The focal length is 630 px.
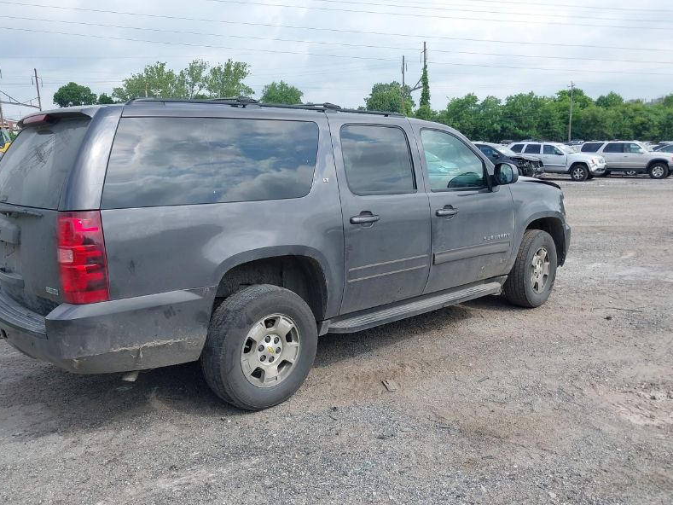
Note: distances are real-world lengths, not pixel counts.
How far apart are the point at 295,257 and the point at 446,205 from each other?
5.07ft

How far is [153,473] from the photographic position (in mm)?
3361

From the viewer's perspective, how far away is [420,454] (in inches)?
140

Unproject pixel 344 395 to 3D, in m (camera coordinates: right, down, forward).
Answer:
(0.05, 1.00, 4.40)

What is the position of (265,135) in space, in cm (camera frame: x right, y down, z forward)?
(-48, -79, 424)

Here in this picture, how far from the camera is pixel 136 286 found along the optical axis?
353cm

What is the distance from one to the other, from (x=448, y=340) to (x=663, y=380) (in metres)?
1.69

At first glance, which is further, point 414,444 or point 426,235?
point 426,235

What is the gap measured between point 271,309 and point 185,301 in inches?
22.8

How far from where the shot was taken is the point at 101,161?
137 inches

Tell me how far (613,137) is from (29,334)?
72455 mm

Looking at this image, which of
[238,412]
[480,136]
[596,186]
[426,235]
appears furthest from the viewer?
[480,136]

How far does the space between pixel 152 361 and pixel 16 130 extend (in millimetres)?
2231

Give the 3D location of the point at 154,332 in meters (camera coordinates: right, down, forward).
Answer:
(-1.05, 0.46, 3.62)

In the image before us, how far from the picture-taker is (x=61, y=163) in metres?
3.64

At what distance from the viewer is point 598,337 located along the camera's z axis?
563 cm

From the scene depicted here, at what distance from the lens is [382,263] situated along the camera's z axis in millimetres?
4751

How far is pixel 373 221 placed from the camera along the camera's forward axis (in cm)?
463

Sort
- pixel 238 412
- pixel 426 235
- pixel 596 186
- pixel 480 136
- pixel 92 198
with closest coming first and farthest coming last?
pixel 92 198 < pixel 238 412 < pixel 426 235 < pixel 596 186 < pixel 480 136

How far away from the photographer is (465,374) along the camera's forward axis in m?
4.77

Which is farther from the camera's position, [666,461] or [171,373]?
[171,373]

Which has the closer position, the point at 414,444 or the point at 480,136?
the point at 414,444

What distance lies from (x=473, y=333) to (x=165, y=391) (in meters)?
2.79
